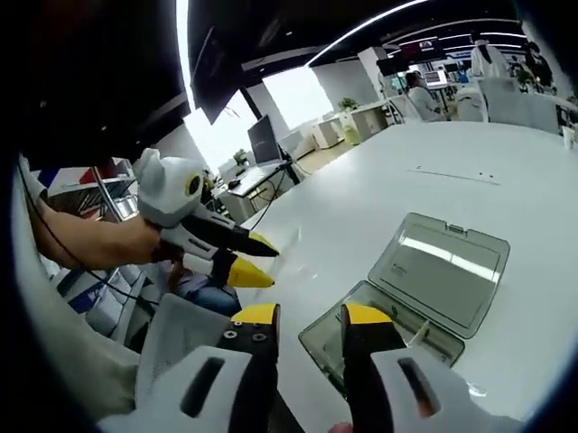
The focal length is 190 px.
Query: Who is nearer to the camera, the spot at pixel <307, 264> or the lid located at <442, 263>? Reply in plain English.
Result: Of the spot at pixel <307, 264> and the lid located at <442, 263>, nearest the camera position is the lid located at <442, 263>.
Query: Quick one: depth of the spot at pixel <357, 76> in meters? Reply in plain English.
Result: The z-distance from the camera to the spot at pixel <357, 76> is 4.03 metres.
Query: Does the camera see the spot at pixel <293, 65> from a shorter distance than the spot at pixel <186, 201>? Return a boolean.
Result: false
Query: Guess how far the spot at pixel <279, 115> is from the lens. (in meters) Reply in plain English.
Result: From the lens, the spot at pixel <279, 115> is about 3.93 metres away.
Query: Depth check: is the spot at pixel <304, 207> in front of the spot at pixel <336, 142> from the camera's point of view? Return a boolean.
Result: true
Query: Judging from the image, how far is the spot at pixel <307, 264> from the lid located at <442, 263> in meters? Reply in plain English.
Result: The spot at pixel <307, 264> and the lid located at <442, 263> sit about 0.26 metres from each other.
Query: If you measured straight from the spot at pixel <304, 207> to the spot at pixel <357, 76> with a ruler, what would you get in meters? Reply in plain English.
Result: Going straight from the spot at pixel <304, 207> to the spot at pixel <357, 76> covers 5.42 metres.
